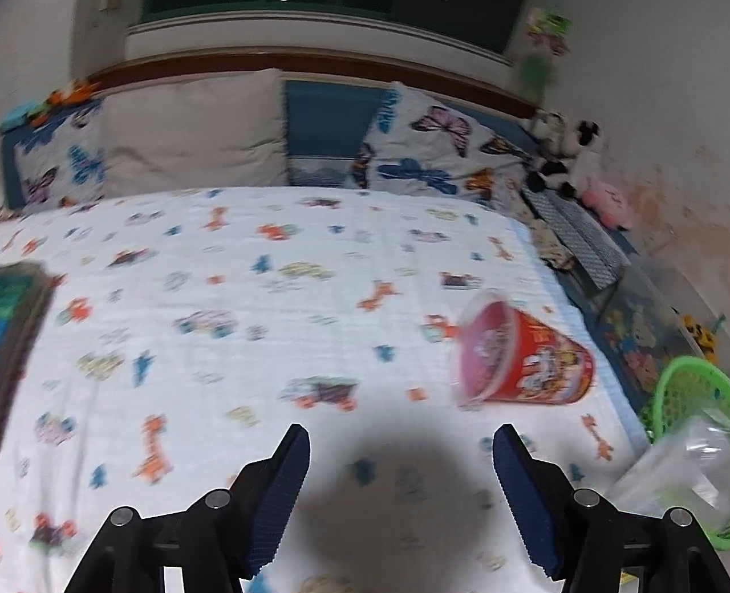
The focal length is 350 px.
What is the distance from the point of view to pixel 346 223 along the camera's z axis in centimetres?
43.1

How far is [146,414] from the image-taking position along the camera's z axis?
213mm

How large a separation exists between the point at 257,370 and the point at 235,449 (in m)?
0.067

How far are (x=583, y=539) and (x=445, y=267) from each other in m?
0.363

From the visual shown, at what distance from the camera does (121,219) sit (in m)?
0.376

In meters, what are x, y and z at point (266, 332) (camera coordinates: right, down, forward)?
(-0.083, 0.029, 0.288)

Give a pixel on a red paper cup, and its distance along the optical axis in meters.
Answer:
(520,358), 0.225 meters

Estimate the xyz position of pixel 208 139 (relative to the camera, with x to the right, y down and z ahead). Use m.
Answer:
(-0.455, -0.462, 0.872)

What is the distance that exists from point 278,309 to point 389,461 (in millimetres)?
163

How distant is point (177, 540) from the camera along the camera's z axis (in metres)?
0.059

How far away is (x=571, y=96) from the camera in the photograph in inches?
47.04

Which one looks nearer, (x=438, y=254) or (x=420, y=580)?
(x=420, y=580)

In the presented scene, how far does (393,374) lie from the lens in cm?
27.7

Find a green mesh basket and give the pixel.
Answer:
(702, 387)

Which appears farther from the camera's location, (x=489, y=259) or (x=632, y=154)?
(x=632, y=154)

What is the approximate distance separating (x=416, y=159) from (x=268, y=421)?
3.305ft

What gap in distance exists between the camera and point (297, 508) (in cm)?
18.8

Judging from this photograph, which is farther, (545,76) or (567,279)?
(545,76)

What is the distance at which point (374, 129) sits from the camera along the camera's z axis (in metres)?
1.055

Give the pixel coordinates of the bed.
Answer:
[229,295]
